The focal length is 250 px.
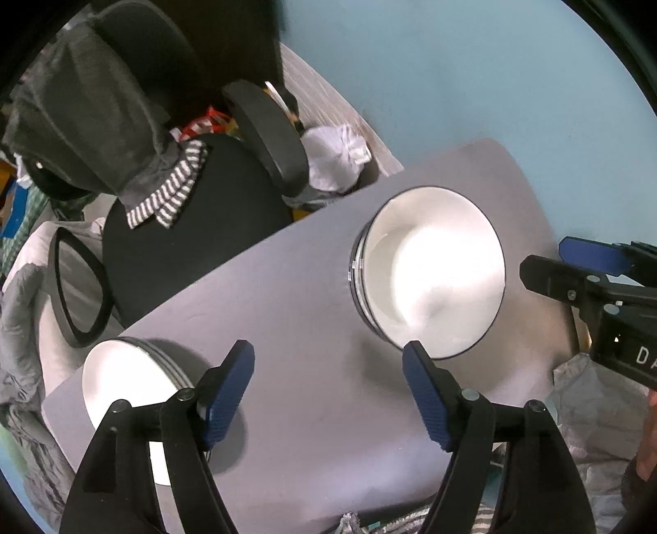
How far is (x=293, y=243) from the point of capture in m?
0.229

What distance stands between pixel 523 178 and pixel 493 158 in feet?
0.193

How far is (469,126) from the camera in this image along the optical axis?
29.1 centimetres

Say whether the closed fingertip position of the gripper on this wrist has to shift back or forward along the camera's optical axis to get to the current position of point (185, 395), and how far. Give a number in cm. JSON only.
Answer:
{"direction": "back", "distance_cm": 5.7}

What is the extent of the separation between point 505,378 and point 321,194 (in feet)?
1.940

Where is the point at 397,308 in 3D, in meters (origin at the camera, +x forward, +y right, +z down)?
(0.189, 0.057, 0.026)

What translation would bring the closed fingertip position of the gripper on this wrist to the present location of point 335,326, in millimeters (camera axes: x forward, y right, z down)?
(91, 11, 11)

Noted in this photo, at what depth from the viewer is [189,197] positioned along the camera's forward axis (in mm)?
446

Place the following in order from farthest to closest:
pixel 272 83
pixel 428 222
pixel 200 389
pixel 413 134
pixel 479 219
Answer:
pixel 272 83 > pixel 413 134 > pixel 428 222 > pixel 479 219 > pixel 200 389

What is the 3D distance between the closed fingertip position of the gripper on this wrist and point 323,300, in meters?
0.094

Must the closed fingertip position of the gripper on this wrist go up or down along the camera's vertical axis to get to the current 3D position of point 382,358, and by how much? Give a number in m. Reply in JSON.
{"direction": "down", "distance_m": 0.043}

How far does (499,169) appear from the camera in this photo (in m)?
0.247

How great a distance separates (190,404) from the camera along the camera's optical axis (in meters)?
0.070

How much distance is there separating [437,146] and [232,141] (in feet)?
1.349

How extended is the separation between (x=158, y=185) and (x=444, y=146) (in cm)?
57.1

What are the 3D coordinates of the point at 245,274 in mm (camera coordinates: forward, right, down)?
(224, -71, -1)

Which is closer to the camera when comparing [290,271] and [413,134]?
[290,271]

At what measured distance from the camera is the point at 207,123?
28.02 inches

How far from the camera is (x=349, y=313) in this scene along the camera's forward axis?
223 mm

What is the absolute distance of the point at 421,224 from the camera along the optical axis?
180 mm

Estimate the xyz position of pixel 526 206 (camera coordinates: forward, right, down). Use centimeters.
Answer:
(24.4, 27.0, -9.0)

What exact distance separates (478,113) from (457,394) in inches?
14.86

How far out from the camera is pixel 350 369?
0.218 m

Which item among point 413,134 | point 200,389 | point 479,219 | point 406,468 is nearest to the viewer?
point 200,389

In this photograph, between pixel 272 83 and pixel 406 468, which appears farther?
pixel 272 83

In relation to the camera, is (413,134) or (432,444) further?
(413,134)
